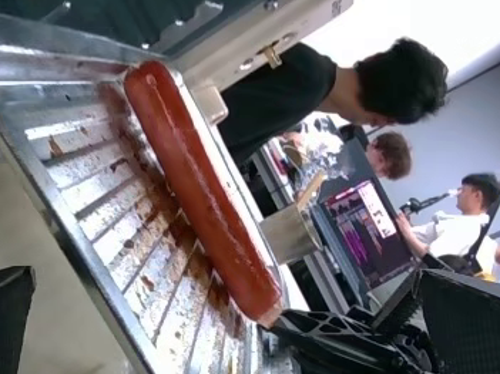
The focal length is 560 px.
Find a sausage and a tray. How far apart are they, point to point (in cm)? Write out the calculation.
Sausage: pixel (158, 104), depth ~ 21.9 cm
Tray: pixel (44, 80), depth ~ 15.6 cm
Difference in the image plane ~ 3.0 cm
Depth difference = 21.9 - 15.6 = 6.3 cm
Distance = sqrt(difference in the image plane**2 + depth difference**2) = sqrt(3.0**2 + 6.3**2) = 7.0 cm
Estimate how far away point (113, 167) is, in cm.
17.8
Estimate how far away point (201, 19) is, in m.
0.363
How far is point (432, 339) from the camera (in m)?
0.099
